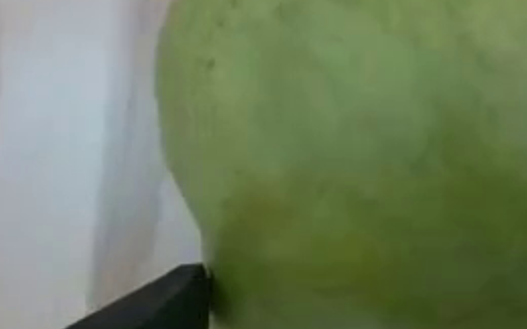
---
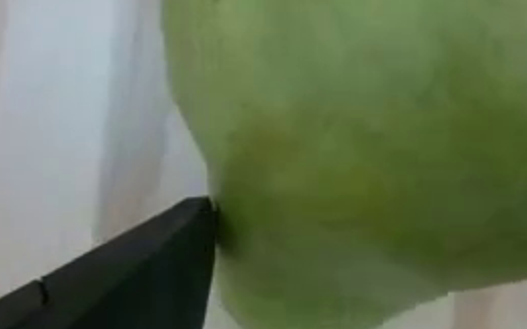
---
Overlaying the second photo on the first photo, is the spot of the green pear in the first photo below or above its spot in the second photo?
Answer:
below
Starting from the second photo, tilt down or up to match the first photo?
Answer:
up
